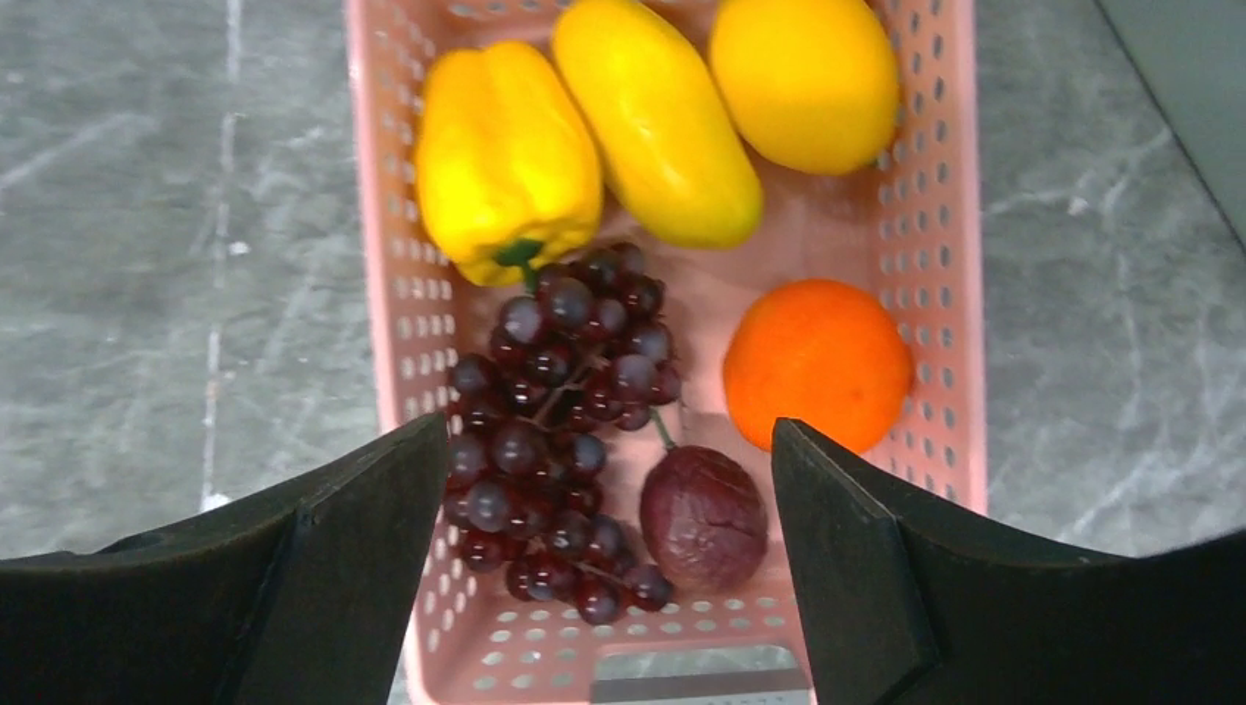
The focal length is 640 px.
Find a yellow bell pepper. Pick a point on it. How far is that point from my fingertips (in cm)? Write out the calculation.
Where the fingertips would meet: at (609, 430), depth ≈ 14.9 cm
Yellow bell pepper: at (507, 165), depth ≈ 22.9 cm
Ahead = object depth - fingertip depth = 22.9 - 14.9 = 8.0 cm
Right of the fingertips ≈ -4.0 cm
Down from the fingertips ≈ -8.5 cm
Total distance = √(ahead² + right² + down²) = √(8.0² + (-4.0)² + (-8.5)²) = 12.3 cm
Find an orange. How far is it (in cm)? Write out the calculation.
Position in the image: (819, 359)
Opposite edges: (723, 364), (913, 367)
Size in pixels = √((913 - 723)² + (367 - 364)²) = 190 px
Physical size ≈ 7.2 cm
Distance from the camera = focal length × physical size / size in pixels = 640 × 7.2 / 190 = 24.3 cm
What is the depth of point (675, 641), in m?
0.264
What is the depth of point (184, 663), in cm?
6.2
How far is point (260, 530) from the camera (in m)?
0.079
